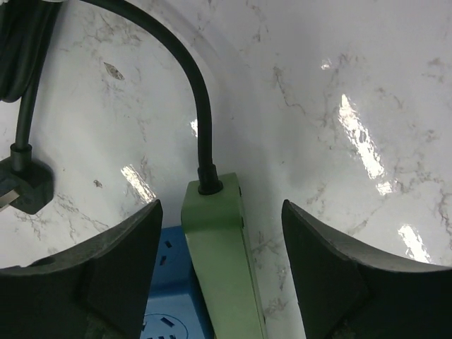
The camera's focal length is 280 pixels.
> To wedge a folded napkin into the gap between the green power strip and the black plug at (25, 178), which side of the black plug should it go against, from the camera's view: right or left?
right
> To touch the black plug and then the green power strip, should the gripper travel to the left or right?
right
> Suppose the image is mirrored top-to-bottom; is the green power strip then positioned higher in it than the black plug?
yes
> With y measured downward from the top of the image, whose center has the lower y number, the green power strip or the black plug?
the black plug
